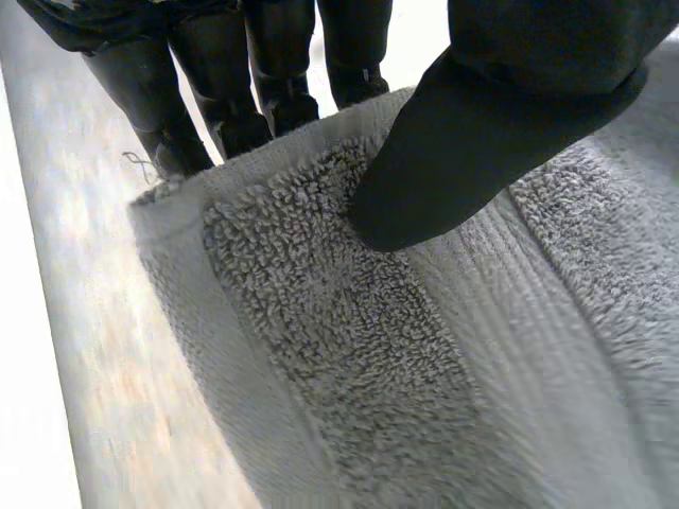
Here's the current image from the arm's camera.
* **depth to the spot at pixel x=76, y=136:** 69.1 centimetres.
* **true distance the spot at pixel x=76, y=136 to the spot at pixel x=146, y=301:** 34.4 centimetres.
* **farther one between the spot at pixel x=98, y=182 and the spot at pixel x=53, y=357:** The spot at pixel x=98, y=182.
* **the spot at pixel x=148, y=369 z-depth:** 52.3 centimetres.
